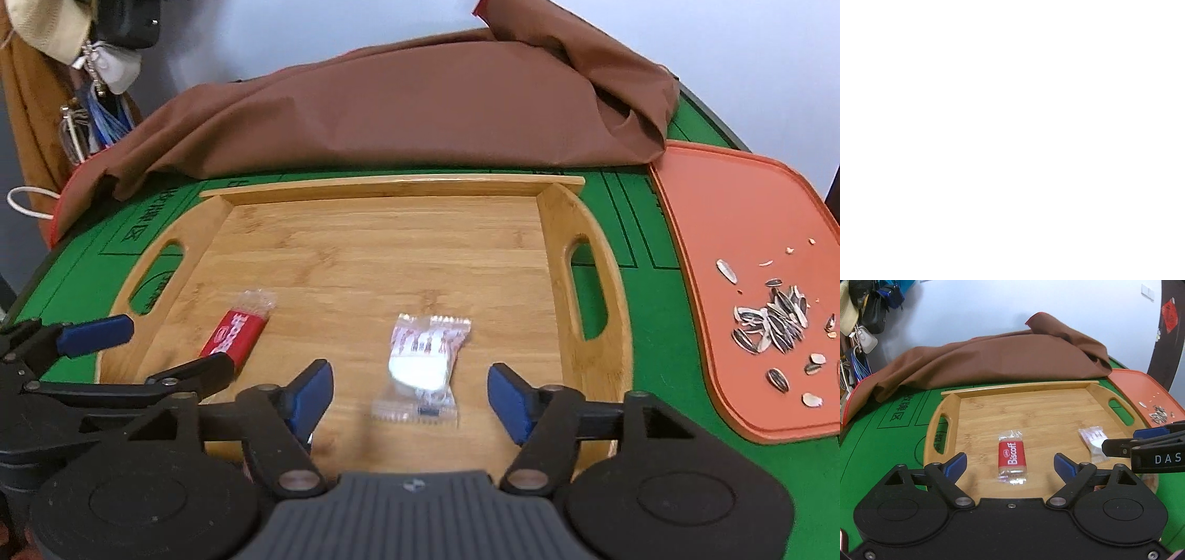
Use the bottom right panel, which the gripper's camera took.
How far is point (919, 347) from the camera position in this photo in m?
0.394

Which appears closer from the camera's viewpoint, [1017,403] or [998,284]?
[1017,403]

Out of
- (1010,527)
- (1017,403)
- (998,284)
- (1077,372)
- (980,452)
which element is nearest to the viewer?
(1010,527)

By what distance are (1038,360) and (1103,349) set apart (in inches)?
10.86

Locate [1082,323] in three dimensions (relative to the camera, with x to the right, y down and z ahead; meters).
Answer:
(0.423, -0.557, 0.785)

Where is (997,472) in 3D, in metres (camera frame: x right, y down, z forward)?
(-0.018, 0.073, 0.197)

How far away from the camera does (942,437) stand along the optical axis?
0.820 feet

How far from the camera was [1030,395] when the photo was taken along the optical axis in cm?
33.1

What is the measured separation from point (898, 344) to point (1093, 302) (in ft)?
3.930

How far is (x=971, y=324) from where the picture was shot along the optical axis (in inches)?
29.17

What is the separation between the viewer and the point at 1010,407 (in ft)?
0.989

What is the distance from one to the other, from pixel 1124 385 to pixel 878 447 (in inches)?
25.61

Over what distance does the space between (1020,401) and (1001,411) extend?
0.151 feet

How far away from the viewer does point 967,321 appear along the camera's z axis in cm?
72.9

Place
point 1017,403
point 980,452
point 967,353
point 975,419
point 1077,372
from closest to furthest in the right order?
point 980,452
point 975,419
point 1017,403
point 967,353
point 1077,372

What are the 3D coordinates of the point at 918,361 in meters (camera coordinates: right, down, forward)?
(-0.231, -0.135, 0.332)

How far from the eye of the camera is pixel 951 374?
366mm

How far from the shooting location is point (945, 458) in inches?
7.79

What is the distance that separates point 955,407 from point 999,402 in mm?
85

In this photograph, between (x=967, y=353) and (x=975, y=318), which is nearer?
(x=967, y=353)

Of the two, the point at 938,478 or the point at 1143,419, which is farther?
the point at 1143,419

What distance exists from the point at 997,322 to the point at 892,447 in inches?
30.58

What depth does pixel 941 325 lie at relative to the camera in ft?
2.337
